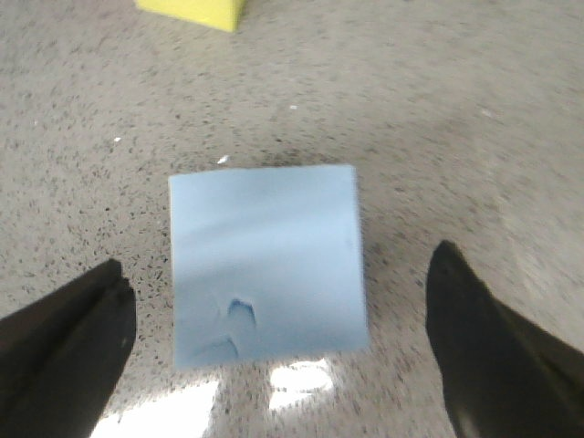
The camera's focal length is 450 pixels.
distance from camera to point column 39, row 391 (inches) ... 2.7
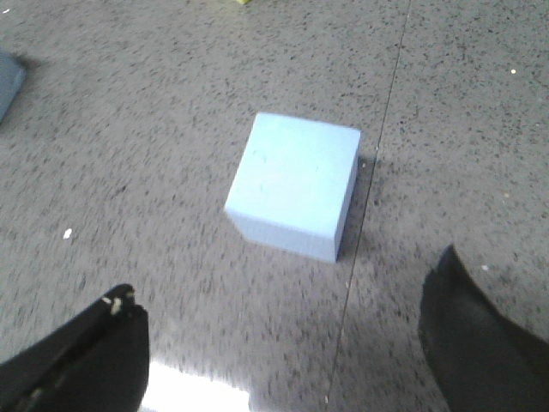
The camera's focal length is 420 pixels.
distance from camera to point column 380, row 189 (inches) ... 10.8
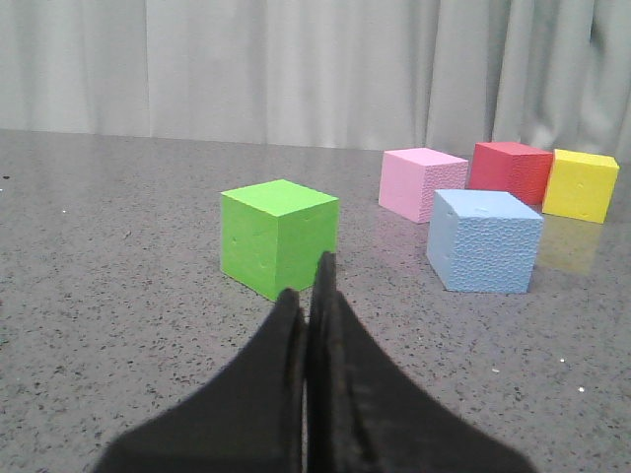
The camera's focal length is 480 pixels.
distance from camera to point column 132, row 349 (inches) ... 10.6
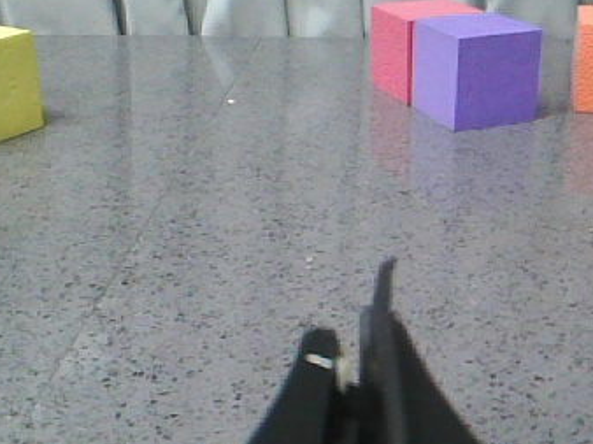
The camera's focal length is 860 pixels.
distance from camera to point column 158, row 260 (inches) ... 15.0
